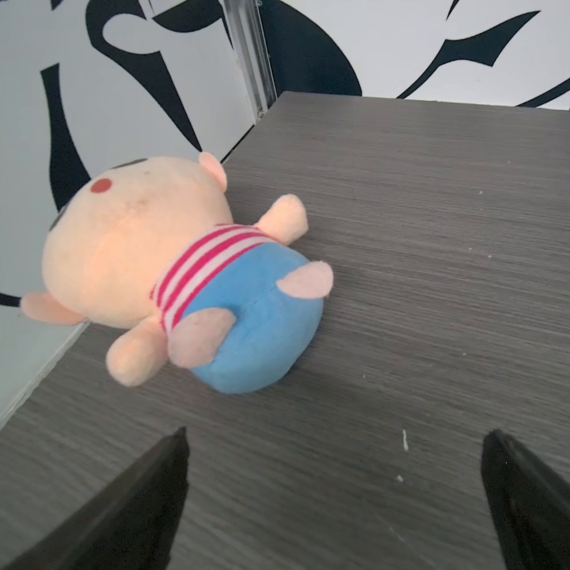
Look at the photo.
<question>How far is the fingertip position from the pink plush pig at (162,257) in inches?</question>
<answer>5.1 inches</answer>
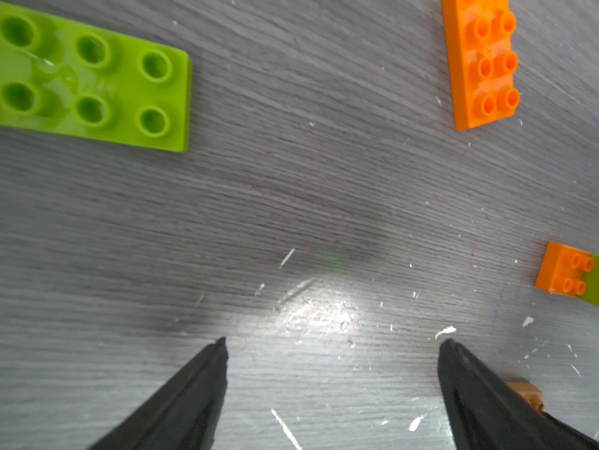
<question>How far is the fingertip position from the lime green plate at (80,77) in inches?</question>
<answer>4.7 inches</answer>
